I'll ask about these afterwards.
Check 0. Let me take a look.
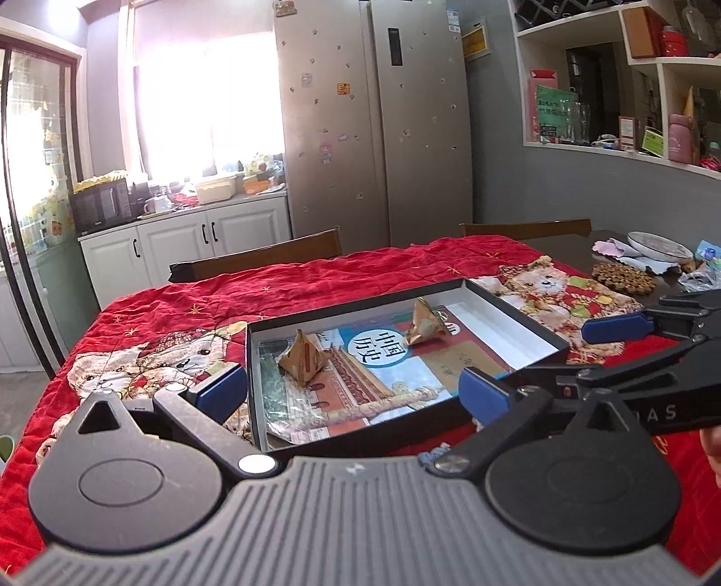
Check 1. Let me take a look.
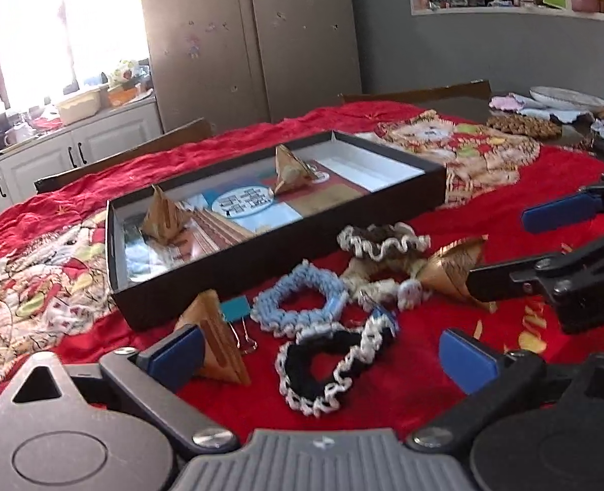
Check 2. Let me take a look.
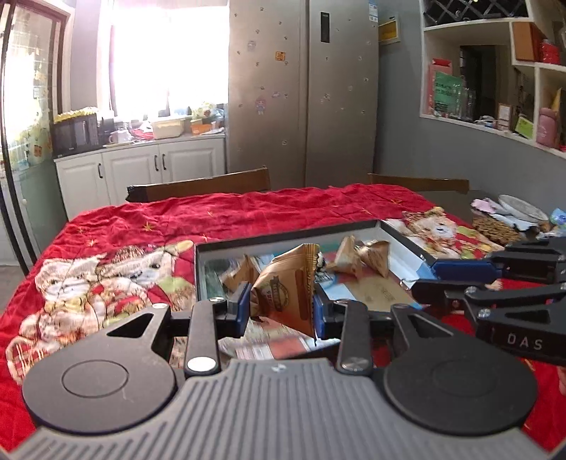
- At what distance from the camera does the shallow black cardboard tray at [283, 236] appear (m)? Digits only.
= 0.41
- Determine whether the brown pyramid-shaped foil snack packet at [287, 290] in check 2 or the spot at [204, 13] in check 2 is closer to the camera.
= brown pyramid-shaped foil snack packet at [287, 290] in check 2
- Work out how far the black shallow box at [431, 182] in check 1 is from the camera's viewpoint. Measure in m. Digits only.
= 0.35
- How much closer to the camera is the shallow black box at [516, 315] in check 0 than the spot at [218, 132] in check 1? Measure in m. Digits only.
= 1.12
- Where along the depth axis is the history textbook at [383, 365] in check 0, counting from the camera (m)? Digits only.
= 0.37
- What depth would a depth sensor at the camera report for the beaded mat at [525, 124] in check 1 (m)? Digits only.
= 0.62
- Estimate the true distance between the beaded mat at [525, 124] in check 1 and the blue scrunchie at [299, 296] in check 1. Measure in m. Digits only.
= 0.62
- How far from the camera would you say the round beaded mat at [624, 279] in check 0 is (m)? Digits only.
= 0.52
